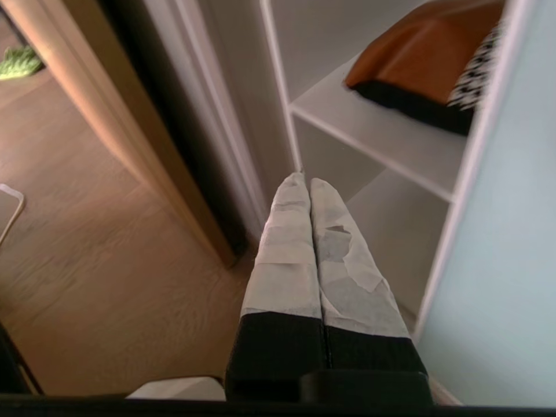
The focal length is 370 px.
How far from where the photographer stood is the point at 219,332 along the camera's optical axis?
3.462ft

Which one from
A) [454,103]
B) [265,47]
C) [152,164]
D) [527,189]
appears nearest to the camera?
[527,189]

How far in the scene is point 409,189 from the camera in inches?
43.72

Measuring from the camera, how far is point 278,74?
68.2cm

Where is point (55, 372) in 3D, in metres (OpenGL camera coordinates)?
(-0.651, -0.481, -1.064)

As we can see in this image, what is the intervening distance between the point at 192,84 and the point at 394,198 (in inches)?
27.99

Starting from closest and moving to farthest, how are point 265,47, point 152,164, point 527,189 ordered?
point 527,189 → point 265,47 → point 152,164

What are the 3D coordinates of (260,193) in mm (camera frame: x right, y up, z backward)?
(-42, 35, -871)

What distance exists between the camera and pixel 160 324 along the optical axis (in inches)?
43.19

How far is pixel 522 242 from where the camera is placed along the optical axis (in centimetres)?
35.9

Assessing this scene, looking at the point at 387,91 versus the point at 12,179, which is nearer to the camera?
the point at 387,91

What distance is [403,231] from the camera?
3.412 ft

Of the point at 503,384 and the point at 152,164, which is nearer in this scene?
the point at 503,384

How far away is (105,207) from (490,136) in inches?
54.67

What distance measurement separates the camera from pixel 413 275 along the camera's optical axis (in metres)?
0.960

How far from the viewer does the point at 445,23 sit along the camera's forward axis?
0.537 m

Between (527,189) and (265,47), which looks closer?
(527,189)

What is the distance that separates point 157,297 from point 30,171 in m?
0.966

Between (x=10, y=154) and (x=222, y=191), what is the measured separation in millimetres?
1354

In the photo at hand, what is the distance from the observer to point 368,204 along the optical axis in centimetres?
111.2

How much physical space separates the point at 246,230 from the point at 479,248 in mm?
748

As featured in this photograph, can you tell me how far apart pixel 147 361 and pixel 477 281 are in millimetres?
915

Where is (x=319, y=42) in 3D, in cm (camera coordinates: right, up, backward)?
(7.7, 30.7, -69.0)
